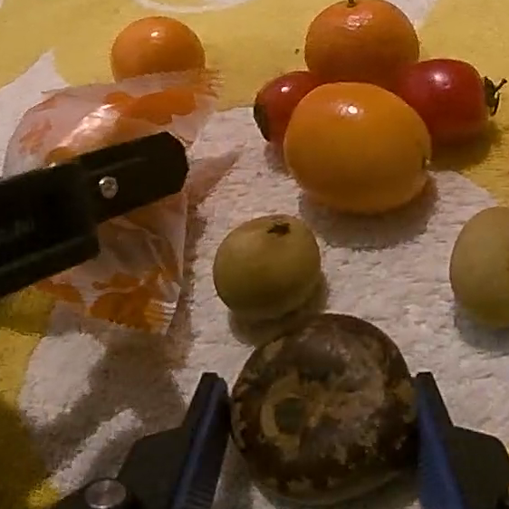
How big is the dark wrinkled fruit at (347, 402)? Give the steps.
True span ≈ 3.8 cm
Edge pixels: (242, 455), (408, 372)
Apparent span = √((408 - 242)² + (455 - 372)²) = 186 px
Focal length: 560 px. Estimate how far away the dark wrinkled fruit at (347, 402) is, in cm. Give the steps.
Depth = focal length · true span / apparent span = 560 · 3.8 / 186 = 11.4 cm
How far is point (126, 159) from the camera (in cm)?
14.1
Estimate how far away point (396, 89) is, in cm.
17.0
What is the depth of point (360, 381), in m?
0.105
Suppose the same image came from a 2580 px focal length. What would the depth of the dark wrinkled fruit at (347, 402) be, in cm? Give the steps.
Depth = focal length · true span / apparent span = 2580 · 3.8 / 186 = 52.7 cm
